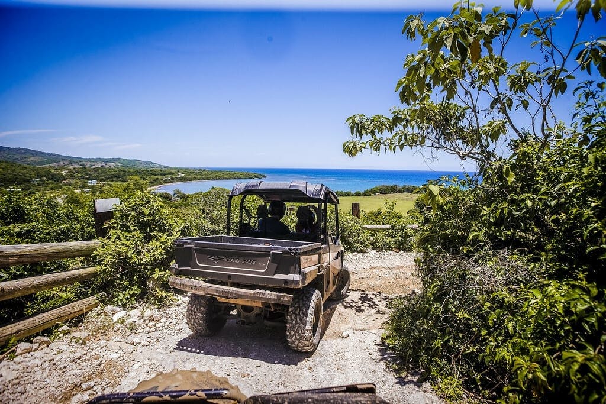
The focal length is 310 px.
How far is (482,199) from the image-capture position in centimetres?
475

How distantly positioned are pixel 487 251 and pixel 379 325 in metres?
2.36

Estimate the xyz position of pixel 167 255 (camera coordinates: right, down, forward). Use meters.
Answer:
(-2.89, 1.15, 6.62)

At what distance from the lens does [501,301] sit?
3484 millimetres

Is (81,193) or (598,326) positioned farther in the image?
(81,193)

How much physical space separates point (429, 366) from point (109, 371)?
13.2 feet

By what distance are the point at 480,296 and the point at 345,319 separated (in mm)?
2903

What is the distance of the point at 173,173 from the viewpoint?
2496 inches

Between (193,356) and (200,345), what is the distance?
325mm

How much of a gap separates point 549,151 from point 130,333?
22.1 ft

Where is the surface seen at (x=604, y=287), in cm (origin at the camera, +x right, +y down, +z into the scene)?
(262, 75, 271)

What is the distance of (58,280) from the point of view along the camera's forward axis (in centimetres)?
504

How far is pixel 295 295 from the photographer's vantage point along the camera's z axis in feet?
14.6

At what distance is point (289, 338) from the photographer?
169 inches

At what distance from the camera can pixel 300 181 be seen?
208 inches

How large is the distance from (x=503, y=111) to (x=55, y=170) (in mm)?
33349

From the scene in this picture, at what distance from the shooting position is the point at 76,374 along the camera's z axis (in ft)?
12.8

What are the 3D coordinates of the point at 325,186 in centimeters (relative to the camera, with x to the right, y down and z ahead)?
(37, -26, 516)

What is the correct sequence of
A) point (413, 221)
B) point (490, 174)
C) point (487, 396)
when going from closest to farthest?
point (487, 396) < point (490, 174) < point (413, 221)

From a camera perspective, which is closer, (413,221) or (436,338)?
(436,338)

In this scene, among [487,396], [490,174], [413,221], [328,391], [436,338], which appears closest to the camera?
[328,391]

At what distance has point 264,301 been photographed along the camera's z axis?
161 inches

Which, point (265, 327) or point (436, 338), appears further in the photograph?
point (265, 327)
